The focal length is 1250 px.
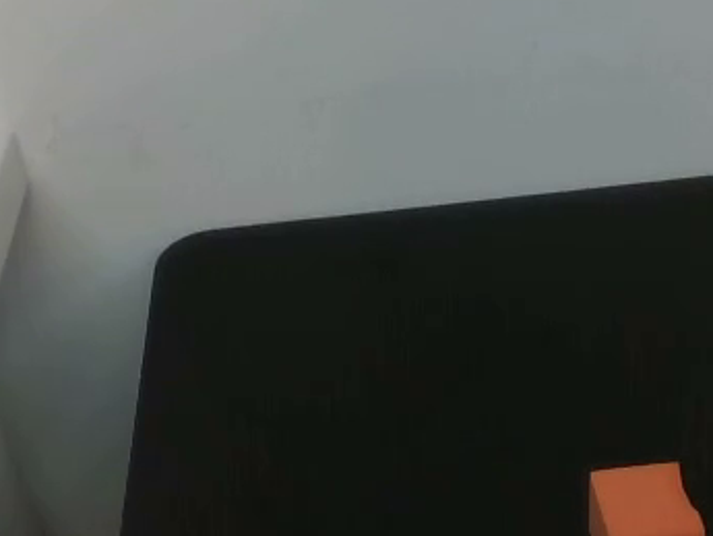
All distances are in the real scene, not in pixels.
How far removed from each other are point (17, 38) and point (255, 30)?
13.2cm

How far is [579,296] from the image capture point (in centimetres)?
69.0

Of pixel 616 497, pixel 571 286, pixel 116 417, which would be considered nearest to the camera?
pixel 616 497

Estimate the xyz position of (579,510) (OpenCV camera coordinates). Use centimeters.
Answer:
(10.1, 10.9, 56.8)

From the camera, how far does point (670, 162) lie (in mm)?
759

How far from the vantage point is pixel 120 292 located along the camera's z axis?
2.651 feet

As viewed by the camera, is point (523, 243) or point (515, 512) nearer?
point (515, 512)

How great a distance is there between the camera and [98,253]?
0.789m

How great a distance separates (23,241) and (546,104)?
1.085ft

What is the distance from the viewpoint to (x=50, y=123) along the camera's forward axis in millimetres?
734

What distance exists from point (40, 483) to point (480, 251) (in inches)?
15.27

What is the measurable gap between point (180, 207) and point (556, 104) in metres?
0.234

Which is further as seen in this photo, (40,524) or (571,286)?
(40,524)

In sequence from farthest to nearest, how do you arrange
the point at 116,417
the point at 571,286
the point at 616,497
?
the point at 116,417, the point at 571,286, the point at 616,497

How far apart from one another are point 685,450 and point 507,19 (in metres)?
0.258

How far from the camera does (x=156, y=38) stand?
2.306ft

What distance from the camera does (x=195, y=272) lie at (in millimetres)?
745

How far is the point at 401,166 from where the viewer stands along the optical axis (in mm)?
756

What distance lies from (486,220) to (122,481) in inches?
13.57

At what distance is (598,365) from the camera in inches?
25.36

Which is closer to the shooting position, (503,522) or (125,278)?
(503,522)

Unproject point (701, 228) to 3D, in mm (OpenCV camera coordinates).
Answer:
(198, -22, 730)

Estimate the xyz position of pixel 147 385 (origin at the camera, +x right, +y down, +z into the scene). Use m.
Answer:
(-0.111, 0.063, 0.665)
